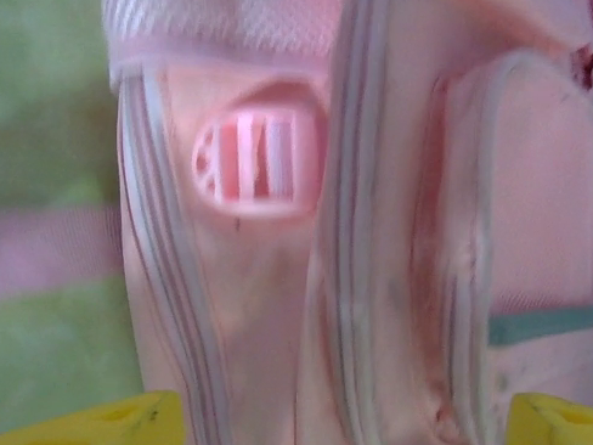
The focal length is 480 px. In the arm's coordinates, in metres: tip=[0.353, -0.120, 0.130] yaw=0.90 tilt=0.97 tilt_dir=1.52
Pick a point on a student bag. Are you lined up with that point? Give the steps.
Student bag: pixel (473, 225)
Going straight down, the gripper lands at: (167, 335)
Gap right in the image ≈ 0.054 m
Gap up in the image ≈ 0.034 m
Image right, in the arm's axes = (cos(yaw), sin(yaw)) = (cos(0.90), sin(0.90)) = (0.622, 0.783)
Image up, in the arm's axes = (-sin(yaw), cos(yaw)) = (-0.783, 0.622)
Move = gap right * image right + gap up * image up = 0.054 * (0.622, 0.783) + 0.034 * (-0.783, 0.622) = (0.007, 0.063) m
New position = tip + move = (0.353, -0.120) + (0.007, 0.063) = (0.360, -0.057) m
Length of the move = sqrt(0.007^2 + 0.063^2) = 0.063 m
Lined up (within 0.02 m)? 0.063 >= 0.02, so no
